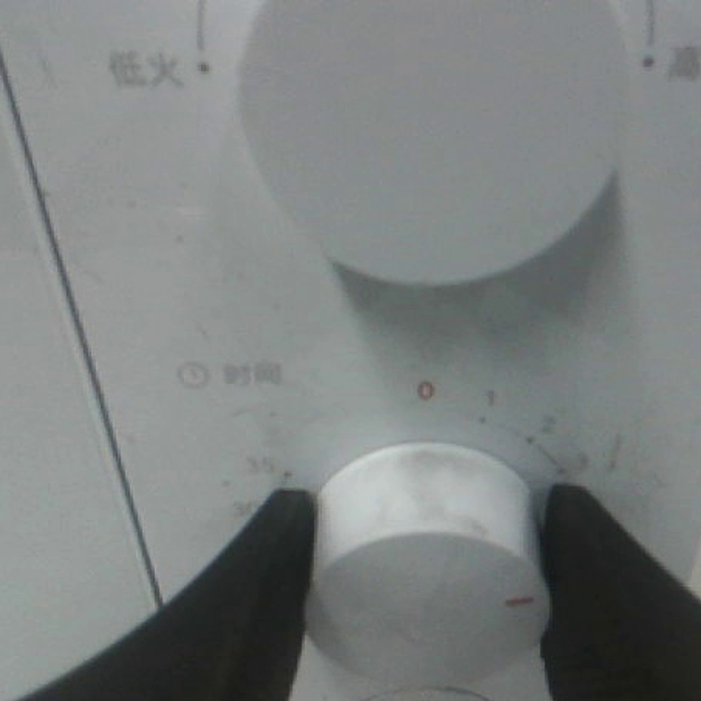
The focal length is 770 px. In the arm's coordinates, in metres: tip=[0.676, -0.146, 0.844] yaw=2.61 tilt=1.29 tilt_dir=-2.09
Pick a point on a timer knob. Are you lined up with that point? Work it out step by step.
Timer knob: at (423, 559)
Going straight down, the gripper lands at: (421, 542)
Offset right in the image ≈ 0.000 m
Offset up in the image ≈ -0.010 m
Image right, in the arm's axes = (cos(yaw), sin(yaw)) = (cos(2.61), sin(2.61)) = (-0.862, 0.507)
Image up, in the arm's axes = (-sin(yaw), cos(yaw)) = (-0.507, -0.862)
Move = offset right × image right + offset up × image up = 0.000 × (-0.862, 0.507) + (-0.010) × (-0.507, -0.862) = (0.005, 0.009) m
Goal = tip + move = (0.676, -0.146) + (0.005, 0.009) = (0.681, -0.137) m
Distance to move = √(0.005² + 0.009²) = 0.010 m
Lined up (within 0.02 m)? 0.010 < 0.02, so yes
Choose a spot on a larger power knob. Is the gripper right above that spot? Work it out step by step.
Larger power knob: at (429, 132)
Going straight down, the gripper lands at: (421, 542)
Offset right in the image ≈ 0.002 m
Offset up in the image ≈ -0.008 m, ignoring height (the point only appears above the landing spot because of the viewpoint)
Image right, in the arm's axes = (cos(yaw), sin(yaw)) = (cos(2.61), sin(2.61)) = (-0.862, 0.507)
Image up, in the arm's axes = (-sin(yaw), cos(yaw)) = (-0.507, -0.862)
Move = offset right × image right + offset up × image up = 0.002 × (-0.862, 0.507) + (-0.008) × (-0.507, -0.862) = (0.002, 0.008) m
Goal = tip + move = (0.676, -0.146) + (0.002, 0.008) = (0.678, -0.138) m
Distance to move = √(0.002² + 0.008²) = 0.008 m
Lined up (within 0.02 m)? 0.008 < 0.02, so yes
